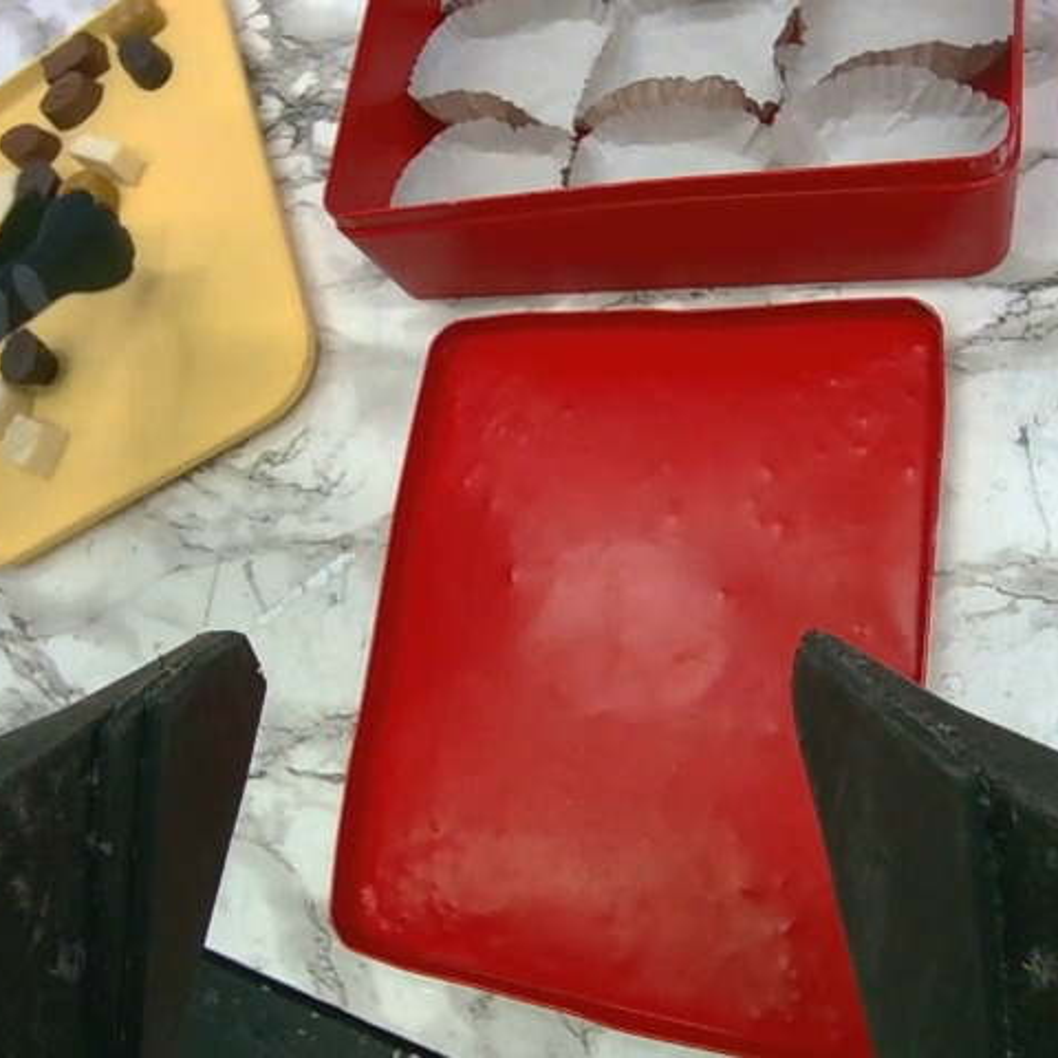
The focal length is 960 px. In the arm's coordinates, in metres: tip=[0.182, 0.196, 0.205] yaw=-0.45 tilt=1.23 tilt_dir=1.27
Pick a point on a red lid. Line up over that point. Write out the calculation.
Red lid: pixel (668, 508)
Spot straight below the gripper: (765, 760)
Error right in the image ≈ -0.028 m
Error up in the image ≈ 0.091 m
Image right, in the arm's axes = (cos(yaw), sin(yaw)) = (cos(-0.45), sin(-0.45)) = (0.900, -0.435)
Image up, in the arm's axes = (-sin(yaw), cos(yaw)) = (0.435, 0.900)
Move = error right × image right + error up × image up = -0.028 × (0.900, -0.435) + 0.091 × (0.435, 0.900) = (0.014, 0.094) m
New position = tip + move = (0.182, 0.196) + (0.014, 0.094) = (0.196, 0.290) m
Distance to move = √(0.014² + 0.094²) = 0.095 m
Lined up before moving (within 0.02 m)? 0.095 ≥ 0.02, so no
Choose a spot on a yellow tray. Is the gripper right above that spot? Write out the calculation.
Yellow tray: pixel (181, 347)
Spot straight below the gripper: (765, 760)
Error right in the image ≈ -0.267 m
Error up in the image ≈ 0.206 m
Image right, in the arm's axes = (cos(yaw), sin(yaw)) = (cos(-0.45), sin(-0.45)) = (0.900, -0.435)
Image up, in the arm's axes = (-sin(yaw), cos(yaw)) = (0.435, 0.900)
Move = error right × image right + error up × image up = -0.267 × (0.900, -0.435) + 0.206 × (0.435, 0.900) = (-0.151, 0.302) m
New position = tip + move = (0.182, 0.196) + (-0.151, 0.302) = (0.031, 0.498) m
Distance to move = √((-0.151)² + 0.302²) = 0.338 m
Lined up (within 0.02 m)? 0.338 ≥ 0.02, so no
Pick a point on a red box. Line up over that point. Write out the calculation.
Red box: pixel (909, 219)
Spot straight below the gripper: (765, 760)
Error right in the image ≈ 0.066 m
Error up in the image ≈ 0.163 m
Image right, in the arm's axes = (cos(yaw), sin(yaw)) = (cos(-0.45), sin(-0.45)) = (0.900, -0.435)
Image up, in the arm's axes = (-sin(yaw), cos(yaw)) = (0.435, 0.900)
Move = error right × image right + error up × image up = 0.066 × (0.900, -0.435) + 0.163 × (0.435, 0.900) = (0.130, 0.118) m
New position = tip + move = (0.182, 0.196) + (0.130, 0.118) = (0.312, 0.314) m
Distance to move = √(0.130² + 0.118²) = 0.176 m
Lined up before moving (within 0.02 m)? 0.176 ≥ 0.02, so no
